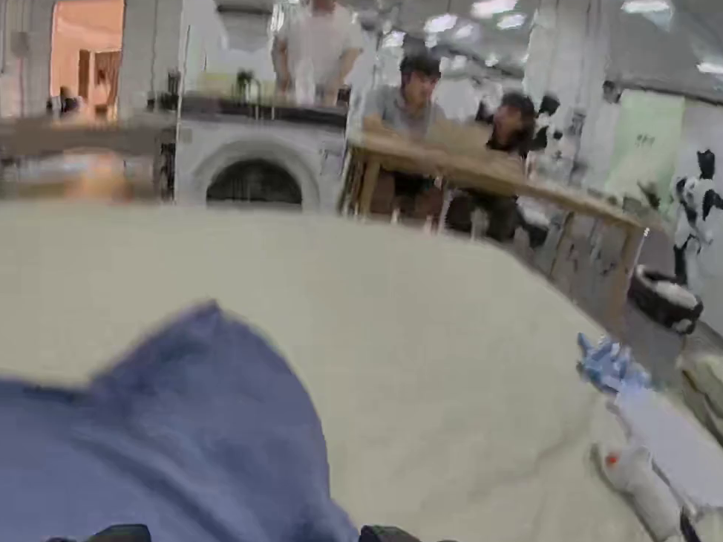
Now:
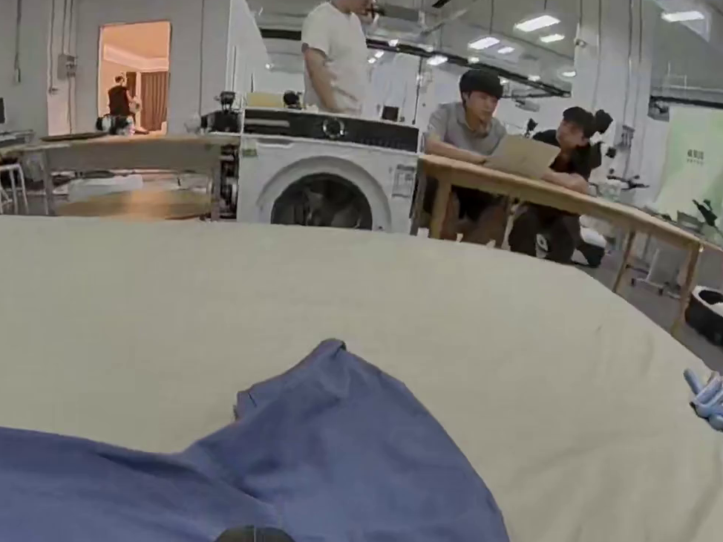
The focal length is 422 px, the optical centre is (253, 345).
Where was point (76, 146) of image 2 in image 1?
[26, 129]
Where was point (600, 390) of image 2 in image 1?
[473, 347]
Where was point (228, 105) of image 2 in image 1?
[173, 87]
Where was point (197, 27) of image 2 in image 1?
[152, 3]
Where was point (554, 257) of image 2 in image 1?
[490, 234]
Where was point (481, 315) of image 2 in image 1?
[370, 282]
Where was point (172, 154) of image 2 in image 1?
[119, 137]
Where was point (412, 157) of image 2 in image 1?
[341, 138]
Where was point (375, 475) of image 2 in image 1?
[228, 403]
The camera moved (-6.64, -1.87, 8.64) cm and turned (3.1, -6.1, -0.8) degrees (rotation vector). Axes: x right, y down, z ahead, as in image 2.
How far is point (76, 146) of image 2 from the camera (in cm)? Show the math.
Match in image 1: (26, 129)
Lens distortion: too large to triangulate
Depth ≈ 133.7 cm
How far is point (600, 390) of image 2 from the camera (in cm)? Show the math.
Match in image 1: (473, 347)
Lens distortion: too large to triangulate
Depth ≈ 37.9 cm
